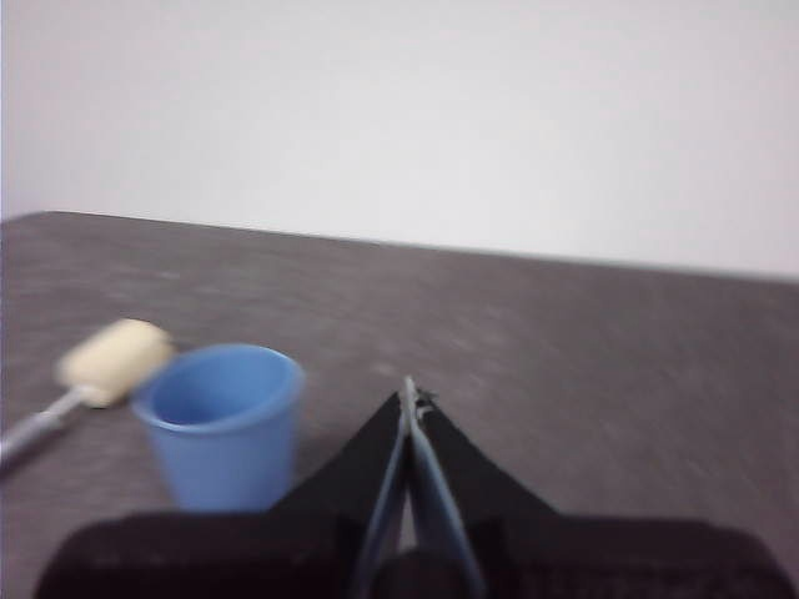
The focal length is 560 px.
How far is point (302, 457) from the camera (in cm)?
41.5
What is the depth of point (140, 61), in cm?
80.7
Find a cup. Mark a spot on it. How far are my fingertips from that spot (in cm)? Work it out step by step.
Where the fingertips would meet: pixel (408, 406), depth ~ 13.4 cm
Cup: pixel (217, 411), depth ~ 34.2 cm
Ahead = object depth - fingertip depth = 34.2 - 13.4 = 20.8 cm
Right of the fingertips ~ -11.6 cm
Down from the fingertips ~ 4.3 cm
Total distance = sqrt(ahead**2 + right**2 + down**2) = sqrt(20.8**2 + (-11.6)**2 + 4.3**2) = 24.2 cm
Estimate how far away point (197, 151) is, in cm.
84.7
